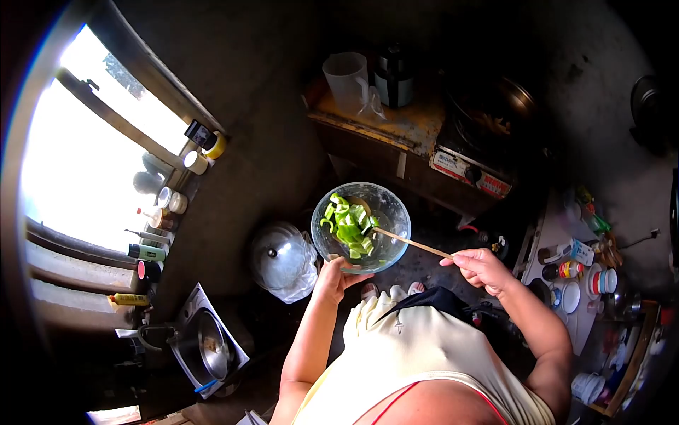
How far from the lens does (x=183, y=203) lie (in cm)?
67.4

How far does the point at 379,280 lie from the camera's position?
1.522 m

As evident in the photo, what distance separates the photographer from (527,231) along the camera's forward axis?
0.998m

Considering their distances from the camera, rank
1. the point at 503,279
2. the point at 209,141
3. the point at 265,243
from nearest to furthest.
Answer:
the point at 503,279
the point at 209,141
the point at 265,243

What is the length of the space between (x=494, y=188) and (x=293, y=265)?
900 millimetres

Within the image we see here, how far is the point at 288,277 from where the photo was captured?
977 mm

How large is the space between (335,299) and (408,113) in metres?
0.704

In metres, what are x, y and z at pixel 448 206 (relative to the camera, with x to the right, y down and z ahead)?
(0.462, -0.056, 1.025)

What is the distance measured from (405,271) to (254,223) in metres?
1.007

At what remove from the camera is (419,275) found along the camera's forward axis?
136.3cm

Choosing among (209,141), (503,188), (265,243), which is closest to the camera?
(503,188)

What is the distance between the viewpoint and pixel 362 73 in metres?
0.594

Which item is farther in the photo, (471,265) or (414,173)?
(414,173)

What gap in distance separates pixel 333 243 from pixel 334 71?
0.565 m

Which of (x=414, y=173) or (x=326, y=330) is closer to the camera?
(x=326, y=330)

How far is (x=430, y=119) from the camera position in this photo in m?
0.741

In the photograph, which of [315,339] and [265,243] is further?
[265,243]

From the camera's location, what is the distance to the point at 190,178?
693 millimetres

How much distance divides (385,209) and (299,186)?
112.1 cm

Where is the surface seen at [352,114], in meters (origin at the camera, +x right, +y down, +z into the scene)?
(-0.016, -0.374, 0.729)

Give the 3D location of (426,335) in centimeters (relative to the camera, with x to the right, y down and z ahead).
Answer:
(11.0, 18.7, 29.6)

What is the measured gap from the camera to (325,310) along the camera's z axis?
1.252 feet

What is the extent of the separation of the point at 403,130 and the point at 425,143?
0.318 feet
